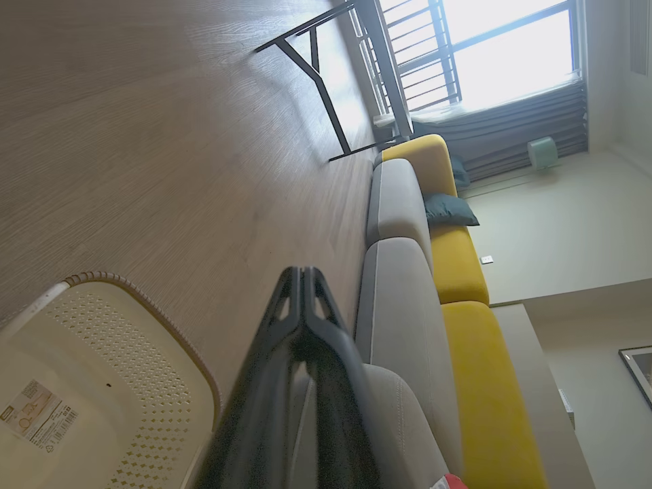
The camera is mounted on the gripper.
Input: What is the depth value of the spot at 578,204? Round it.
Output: Relative to the camera, the spot at 578,204 sits at a depth of 2.85 metres.
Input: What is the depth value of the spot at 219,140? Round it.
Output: Relative to the camera, the spot at 219,140 sits at a depth of 0.89 metres.
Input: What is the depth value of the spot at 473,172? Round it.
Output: Relative to the camera, the spot at 473,172 sits at a depth of 3.63 metres.
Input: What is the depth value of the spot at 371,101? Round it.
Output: Relative to the camera, the spot at 371,101 sits at a depth of 3.44 metres.
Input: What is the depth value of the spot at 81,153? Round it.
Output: Relative to the camera, the spot at 81,153 sits at a depth of 0.52 metres.
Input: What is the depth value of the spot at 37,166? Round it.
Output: Relative to the camera, the spot at 37,166 sits at a depth of 0.45 metres.
